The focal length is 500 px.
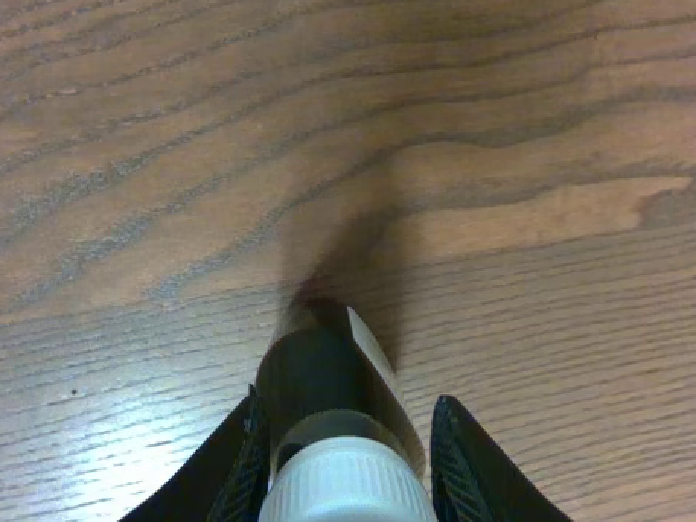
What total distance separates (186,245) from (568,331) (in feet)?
0.472

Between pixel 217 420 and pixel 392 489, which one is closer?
pixel 392 489

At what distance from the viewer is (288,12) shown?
16.9 centimetres

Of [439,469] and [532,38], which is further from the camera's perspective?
[532,38]

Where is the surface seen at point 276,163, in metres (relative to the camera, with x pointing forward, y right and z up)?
(0.174, -0.025, 0.034)

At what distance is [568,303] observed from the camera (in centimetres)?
18.4

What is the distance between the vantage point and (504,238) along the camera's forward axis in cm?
18.1

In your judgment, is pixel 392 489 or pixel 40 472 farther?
pixel 40 472

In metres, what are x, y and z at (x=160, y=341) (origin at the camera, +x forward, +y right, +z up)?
(0.177, -0.067, -0.029)

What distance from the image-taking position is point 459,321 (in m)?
0.182

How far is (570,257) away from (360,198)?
0.081m

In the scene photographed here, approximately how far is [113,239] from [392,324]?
103 mm

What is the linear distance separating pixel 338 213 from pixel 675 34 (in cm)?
14.0

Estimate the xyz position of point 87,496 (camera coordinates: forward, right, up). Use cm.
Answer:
(18.0, -9.5, -8.6)

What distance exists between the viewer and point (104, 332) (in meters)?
0.175

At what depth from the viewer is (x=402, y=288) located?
18.0cm

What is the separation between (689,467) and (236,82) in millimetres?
226

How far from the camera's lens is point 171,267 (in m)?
0.175

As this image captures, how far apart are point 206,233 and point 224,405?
2.47 inches

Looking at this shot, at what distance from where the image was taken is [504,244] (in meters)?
0.181

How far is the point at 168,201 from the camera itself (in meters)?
0.173
